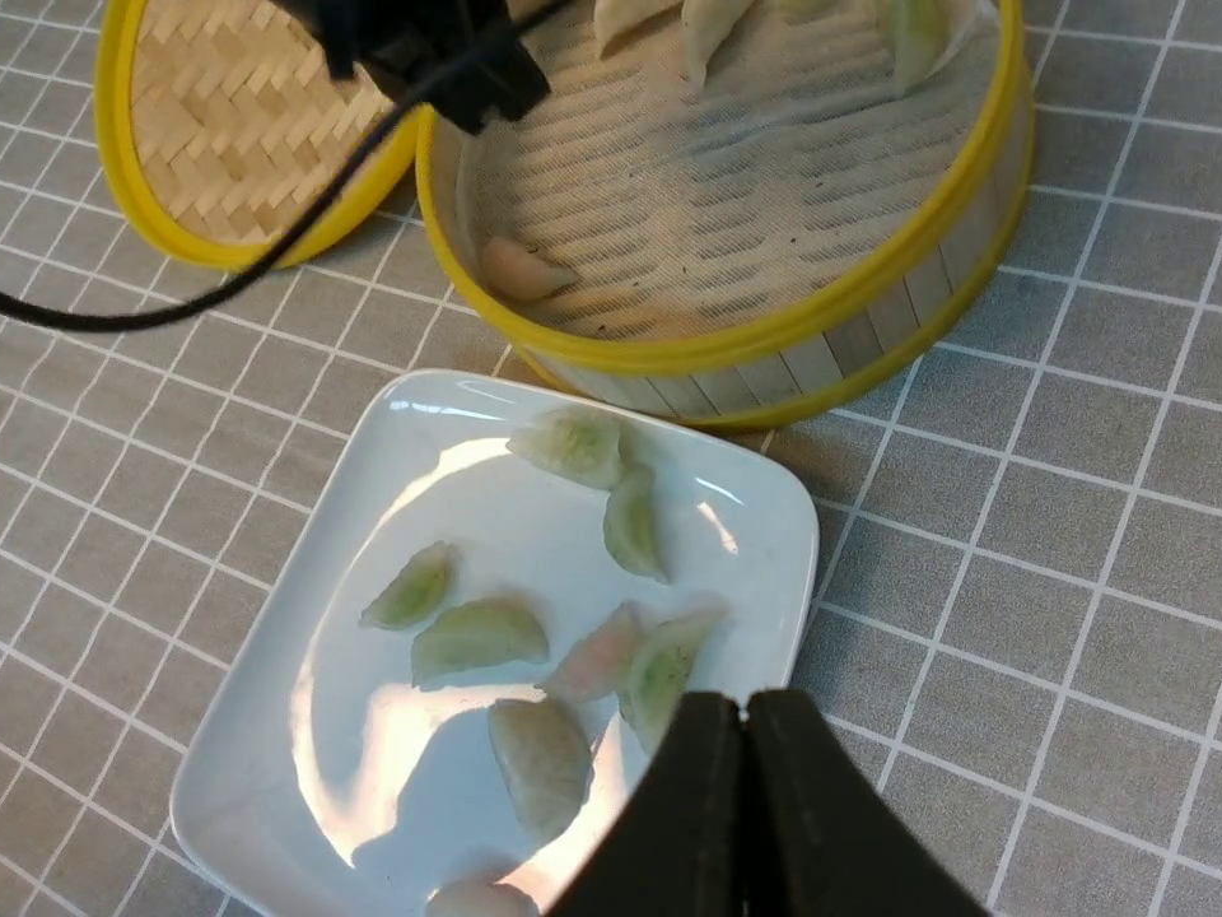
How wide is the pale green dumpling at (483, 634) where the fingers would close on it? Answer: Around 28 mm, I'd say.
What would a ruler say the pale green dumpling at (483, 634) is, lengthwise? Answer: It comes to about 57 mm.
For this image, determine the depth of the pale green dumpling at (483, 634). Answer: The pale green dumpling at (483, 634) sits about 476 mm away.
